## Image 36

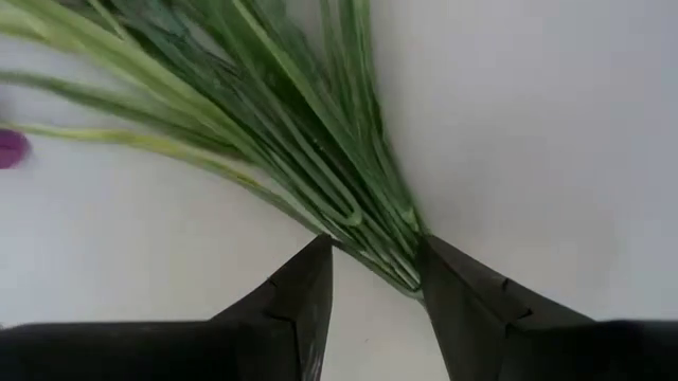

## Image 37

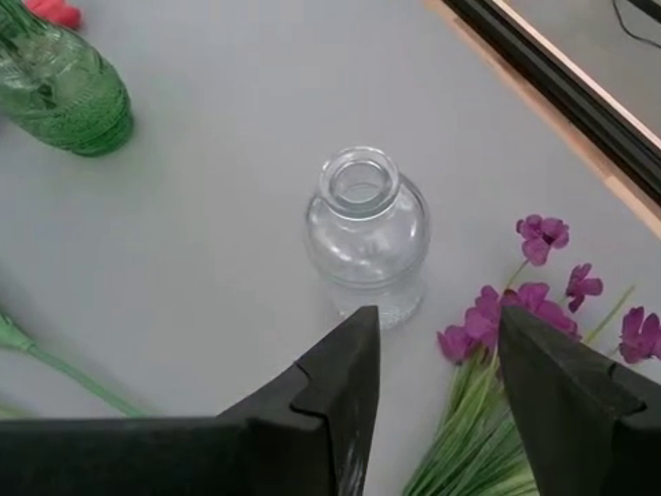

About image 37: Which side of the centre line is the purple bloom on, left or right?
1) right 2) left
1
